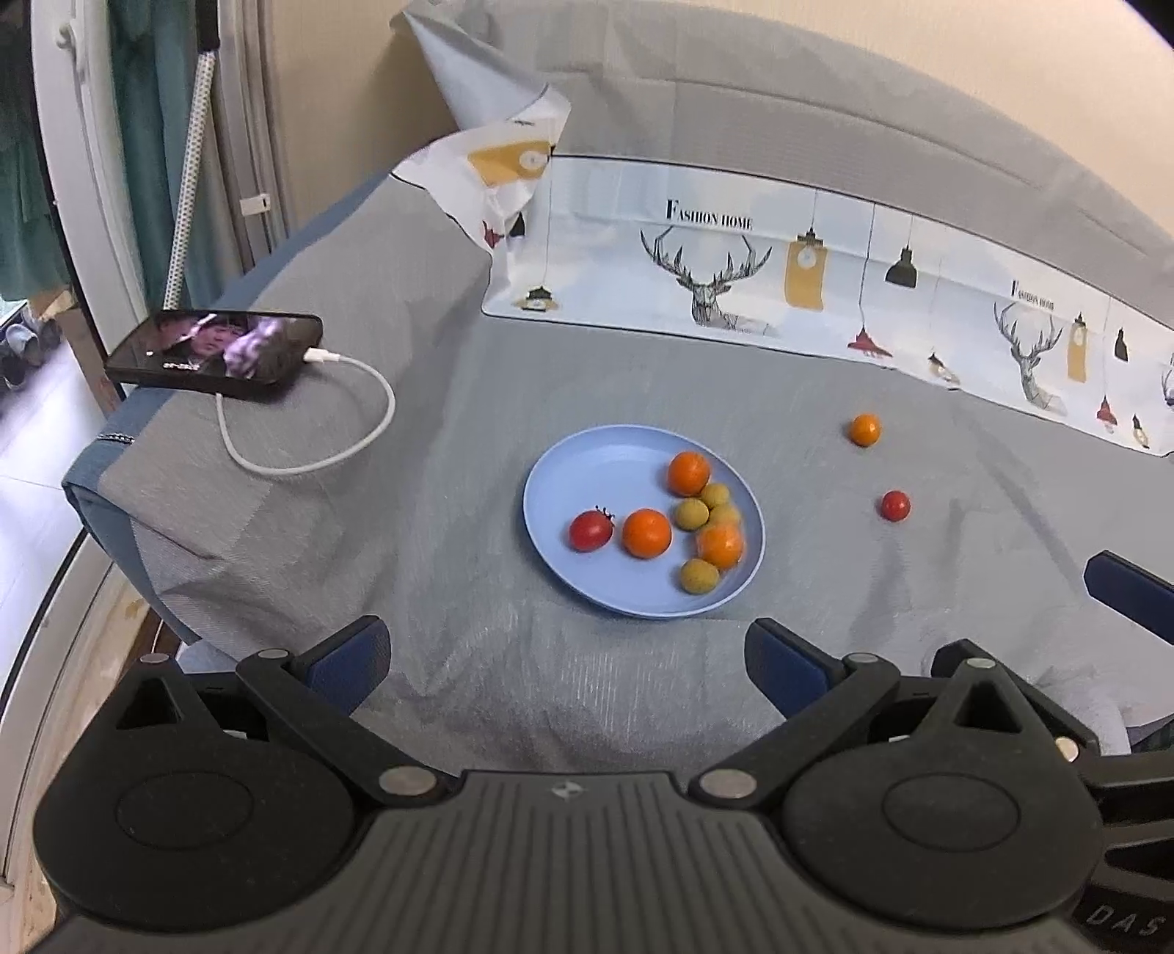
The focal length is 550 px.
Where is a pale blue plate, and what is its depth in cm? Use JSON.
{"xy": [588, 470], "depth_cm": 46.8}
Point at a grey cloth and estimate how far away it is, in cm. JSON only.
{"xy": [456, 412], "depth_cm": 51.4}
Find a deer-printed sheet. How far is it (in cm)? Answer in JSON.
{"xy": [808, 272], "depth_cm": 70.2}
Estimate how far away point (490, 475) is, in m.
0.465
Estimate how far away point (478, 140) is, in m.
0.565
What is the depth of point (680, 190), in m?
0.660
